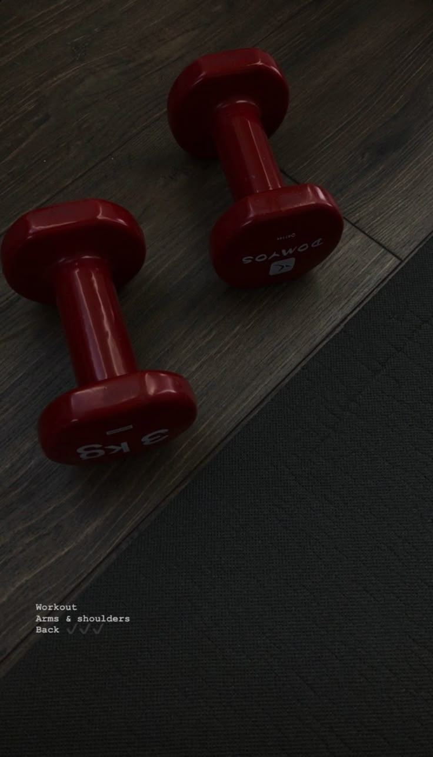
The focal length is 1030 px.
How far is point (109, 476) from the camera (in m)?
0.696
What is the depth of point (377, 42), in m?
0.843
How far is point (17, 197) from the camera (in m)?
0.775
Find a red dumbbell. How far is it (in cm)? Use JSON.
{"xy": [250, 169], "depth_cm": 70.9}
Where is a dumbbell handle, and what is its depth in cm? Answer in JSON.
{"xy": [92, 319], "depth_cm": 66.2}
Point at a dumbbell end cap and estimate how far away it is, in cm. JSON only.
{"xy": [117, 418], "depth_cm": 62.1}
